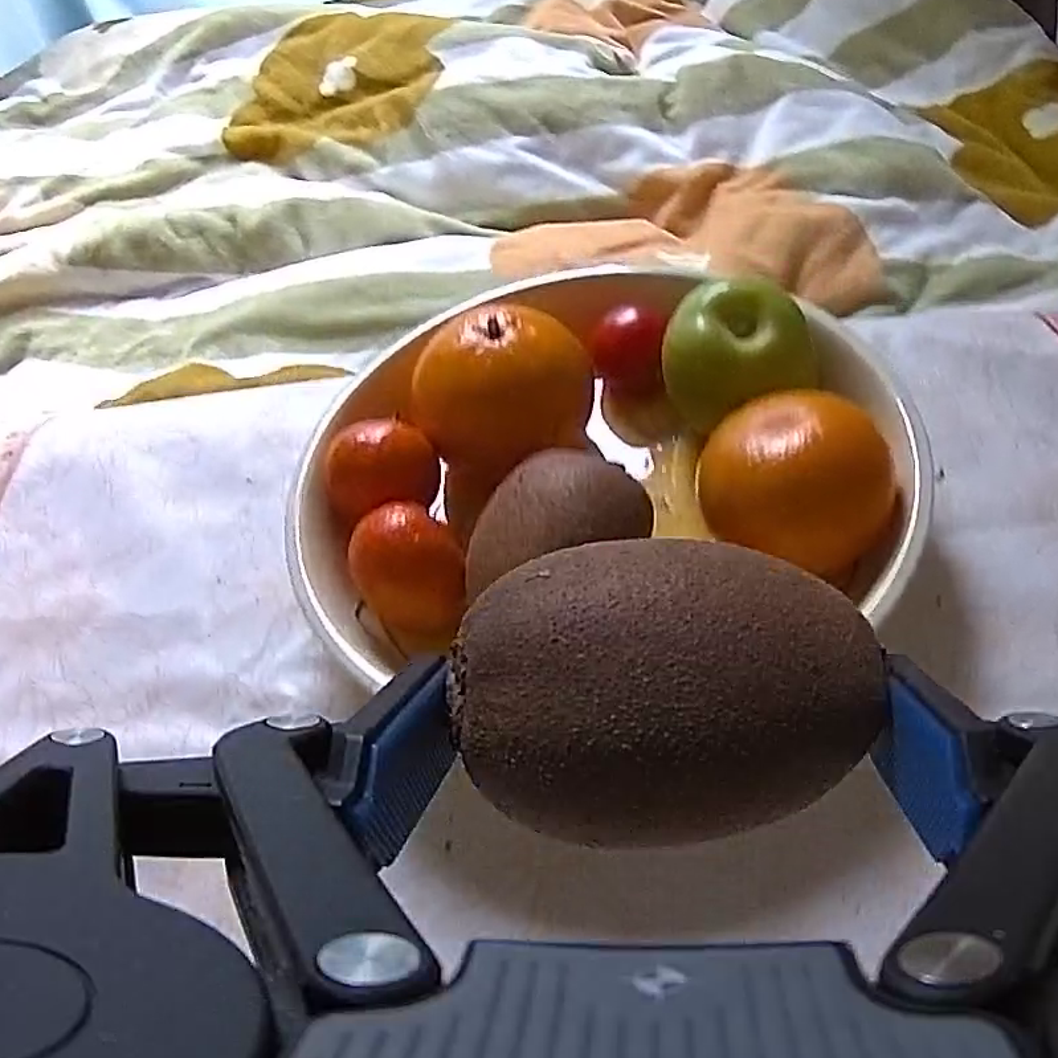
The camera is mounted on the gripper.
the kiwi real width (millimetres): 57
